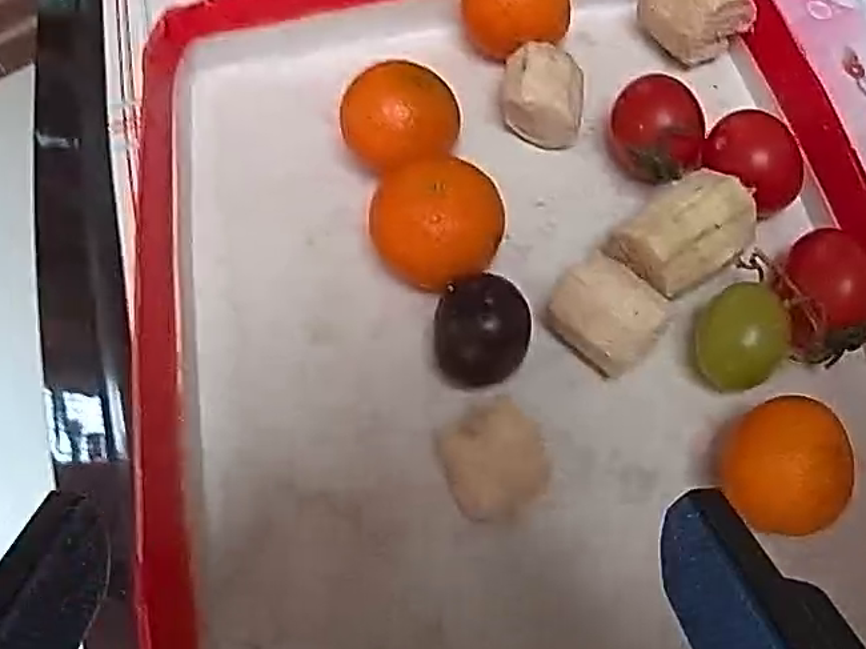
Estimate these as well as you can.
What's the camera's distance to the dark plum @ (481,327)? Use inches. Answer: about 7.9 in
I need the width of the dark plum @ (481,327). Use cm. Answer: about 2.5 cm
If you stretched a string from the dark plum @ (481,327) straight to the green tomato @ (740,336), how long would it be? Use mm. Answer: about 68 mm
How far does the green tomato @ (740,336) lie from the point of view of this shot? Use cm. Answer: about 19.7 cm
